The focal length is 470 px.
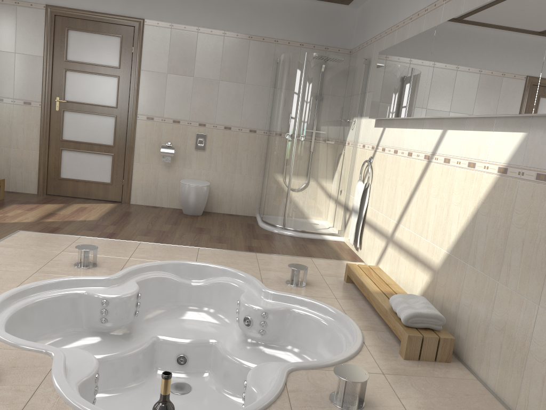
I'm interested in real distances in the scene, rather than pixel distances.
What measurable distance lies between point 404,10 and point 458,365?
2.91 metres

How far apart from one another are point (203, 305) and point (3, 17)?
13.3 feet

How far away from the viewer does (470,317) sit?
251 cm

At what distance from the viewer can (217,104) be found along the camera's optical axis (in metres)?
5.60

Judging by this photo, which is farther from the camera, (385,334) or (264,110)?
(264,110)

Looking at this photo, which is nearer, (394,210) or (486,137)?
(486,137)

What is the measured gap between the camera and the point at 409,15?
3.88m

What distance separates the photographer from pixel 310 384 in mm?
2115

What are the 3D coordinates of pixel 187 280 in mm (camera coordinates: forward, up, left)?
(3626, -574, 656)

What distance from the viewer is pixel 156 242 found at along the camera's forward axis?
413 centimetres

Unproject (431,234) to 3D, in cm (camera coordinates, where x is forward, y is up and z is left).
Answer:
(306, -19, -103)

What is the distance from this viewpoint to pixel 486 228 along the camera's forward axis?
8.04 feet

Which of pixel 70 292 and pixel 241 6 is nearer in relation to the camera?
pixel 70 292

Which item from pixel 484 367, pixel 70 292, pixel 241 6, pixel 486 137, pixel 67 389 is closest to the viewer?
pixel 67 389

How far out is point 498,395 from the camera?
2208mm

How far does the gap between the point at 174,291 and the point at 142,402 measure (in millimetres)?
873

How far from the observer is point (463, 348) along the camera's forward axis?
2548mm

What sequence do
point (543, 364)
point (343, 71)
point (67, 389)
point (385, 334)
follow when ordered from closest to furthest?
point (67, 389) < point (543, 364) < point (385, 334) < point (343, 71)

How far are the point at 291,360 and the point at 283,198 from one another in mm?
2259

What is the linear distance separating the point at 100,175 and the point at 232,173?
5.13 feet

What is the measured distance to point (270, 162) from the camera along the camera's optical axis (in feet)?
17.2

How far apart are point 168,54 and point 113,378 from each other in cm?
377

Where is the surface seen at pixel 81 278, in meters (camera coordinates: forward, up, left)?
(3.01, -0.47, 1.22)
